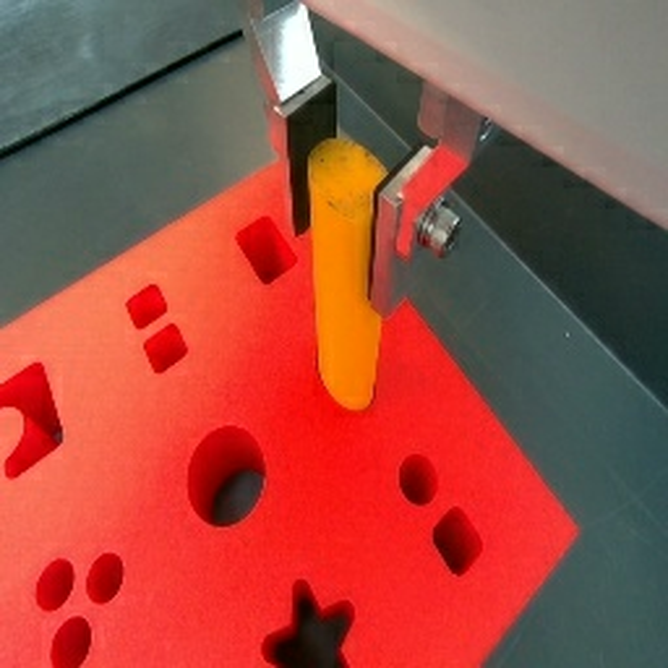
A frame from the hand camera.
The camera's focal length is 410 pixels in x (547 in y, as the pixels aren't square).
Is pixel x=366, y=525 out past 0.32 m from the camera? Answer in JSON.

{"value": false}

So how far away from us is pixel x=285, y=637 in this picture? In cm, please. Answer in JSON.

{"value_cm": 18.4}

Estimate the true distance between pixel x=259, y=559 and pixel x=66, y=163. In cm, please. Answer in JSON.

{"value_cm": 30.3}

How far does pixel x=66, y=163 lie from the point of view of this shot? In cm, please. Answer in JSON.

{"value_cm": 33.2}

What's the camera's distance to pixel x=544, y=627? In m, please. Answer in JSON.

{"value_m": 0.208}

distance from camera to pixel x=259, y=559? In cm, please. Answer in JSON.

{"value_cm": 17.2}

